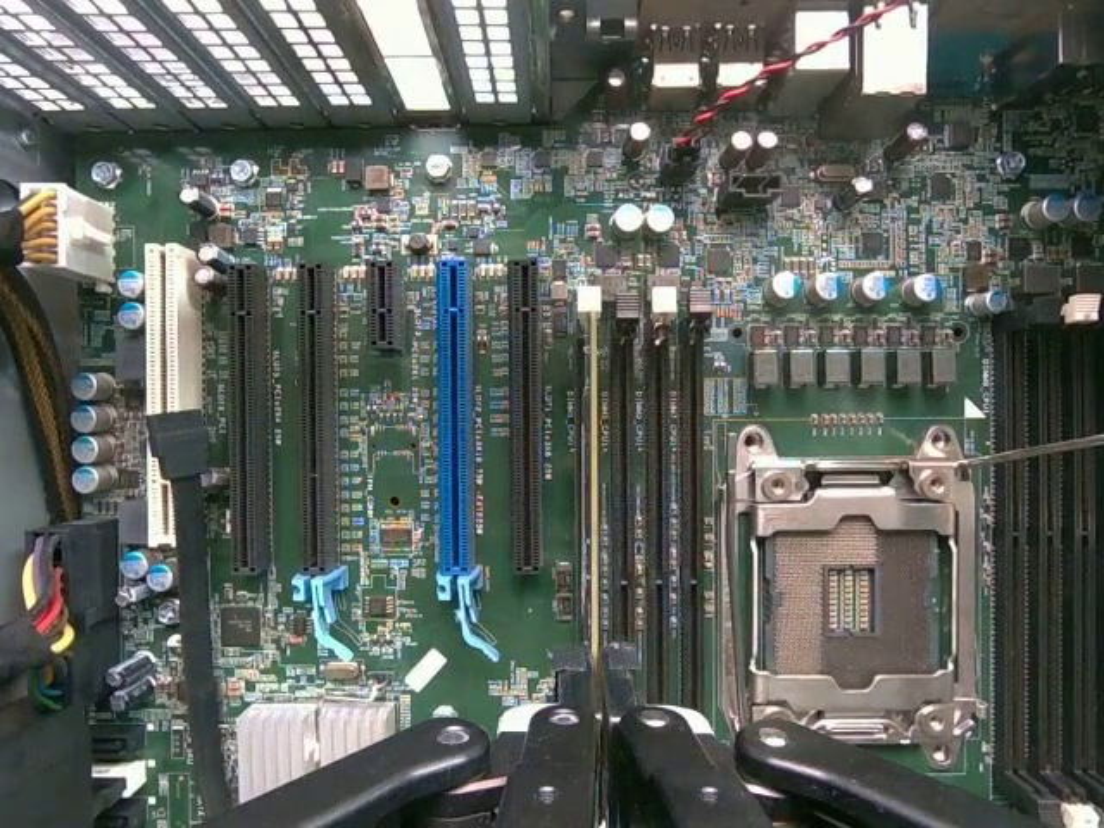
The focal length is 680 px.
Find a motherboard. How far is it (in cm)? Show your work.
Location: (545, 392)
Edge pixels: (85, 480), (990, 446)
Size in pixels = sqrt((990 - 85)^2 + (480 - 446)^2) = 906 px
True size: about 26.7 cm
Depth = focal length * true size / size in pixels = 680 * 26.7 / 906 = 20.0 cm
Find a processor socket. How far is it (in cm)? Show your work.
Location: (849, 561)
Edge pixels: (723, 599), (974, 596)
Size in pixels = sqrt((974 - 723)^2 + (599 - 596)^2) = 251 px
True size: about 7.5 cm
Depth = focal length * true size / size in pixels = 680 * 7.5 / 251 = 20.3 cm
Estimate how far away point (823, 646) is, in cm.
19.9
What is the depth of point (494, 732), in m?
0.20
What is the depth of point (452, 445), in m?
0.20
